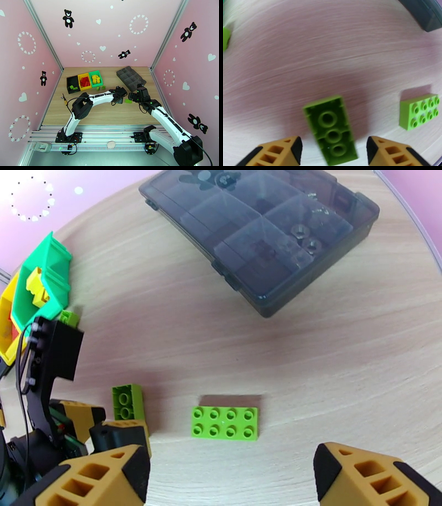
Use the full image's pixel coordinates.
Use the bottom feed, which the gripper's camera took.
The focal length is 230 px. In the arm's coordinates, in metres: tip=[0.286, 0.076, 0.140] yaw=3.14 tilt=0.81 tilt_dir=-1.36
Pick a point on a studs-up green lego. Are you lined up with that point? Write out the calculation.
Studs-up green lego: pixel (226, 422)
Spot straight below the gripper: (258, 436)
Offset right in the image ≈ -0.030 m
Offset up in the image ≈ 0.013 m
Image right, in the arm's axes = (cos(yaw), sin(yaw)) = (cos(3.14), sin(3.14)) = (-1.000, 0.002)
Image up, in the arm's axes = (-sin(yaw), cos(yaw)) = (-0.002, -1.000)
Move = offset right × image right + offset up × image up = -0.030 × (-1.000, 0.002) + 0.013 × (-0.002, -1.000) = (0.030, -0.013) m
New position = tip + move = (0.286, 0.076) + (0.030, -0.013) = (0.316, 0.063) m
Length of the move = √(0.030² + (-0.013)²) = 0.033 m
Lined up (within 0.02 m)? 0.033 ≥ 0.02, so no
